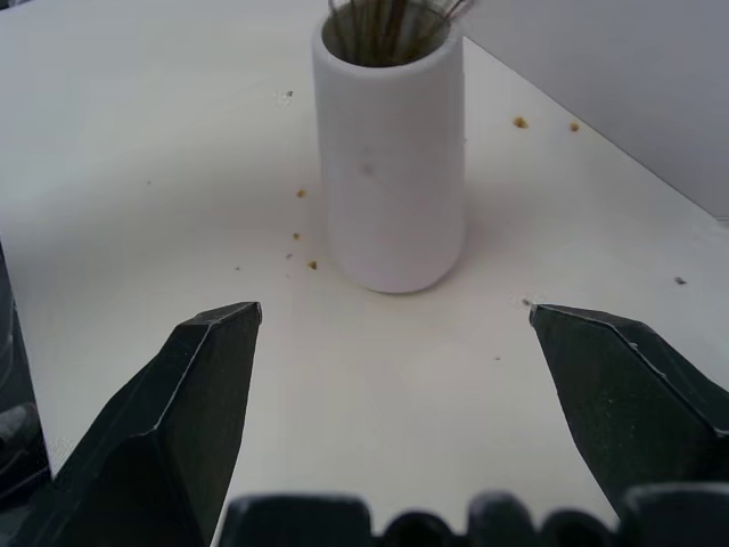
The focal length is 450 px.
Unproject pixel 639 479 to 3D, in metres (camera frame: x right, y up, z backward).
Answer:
(0.043, -0.032, -0.069)

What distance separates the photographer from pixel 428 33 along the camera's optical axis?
18.7 centimetres

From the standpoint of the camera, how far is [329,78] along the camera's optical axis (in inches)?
7.01

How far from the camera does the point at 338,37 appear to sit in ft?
0.63

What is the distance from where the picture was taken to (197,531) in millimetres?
64

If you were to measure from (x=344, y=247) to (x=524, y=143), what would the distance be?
7.17 inches

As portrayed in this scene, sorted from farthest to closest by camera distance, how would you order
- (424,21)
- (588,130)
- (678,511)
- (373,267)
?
(588,130)
(373,267)
(424,21)
(678,511)

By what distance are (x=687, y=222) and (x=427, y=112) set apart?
227 mm

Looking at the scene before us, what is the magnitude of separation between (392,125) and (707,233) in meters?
0.25

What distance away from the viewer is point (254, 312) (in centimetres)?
10.0

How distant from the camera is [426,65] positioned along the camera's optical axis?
0.17 metres

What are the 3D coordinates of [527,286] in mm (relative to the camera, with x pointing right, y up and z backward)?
(104, -8, -277)

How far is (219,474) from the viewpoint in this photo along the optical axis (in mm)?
73

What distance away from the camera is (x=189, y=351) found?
6.9 cm

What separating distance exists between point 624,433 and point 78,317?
0.996 feet

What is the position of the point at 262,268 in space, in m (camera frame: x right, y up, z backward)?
(-0.063, 0.003, -0.292)

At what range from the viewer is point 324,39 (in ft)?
0.60

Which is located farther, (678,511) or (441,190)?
(441,190)

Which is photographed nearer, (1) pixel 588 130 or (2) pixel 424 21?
(2) pixel 424 21

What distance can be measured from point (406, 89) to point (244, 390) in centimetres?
12.9

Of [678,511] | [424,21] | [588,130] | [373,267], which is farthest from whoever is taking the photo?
[588,130]

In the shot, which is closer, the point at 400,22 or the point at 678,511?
the point at 678,511
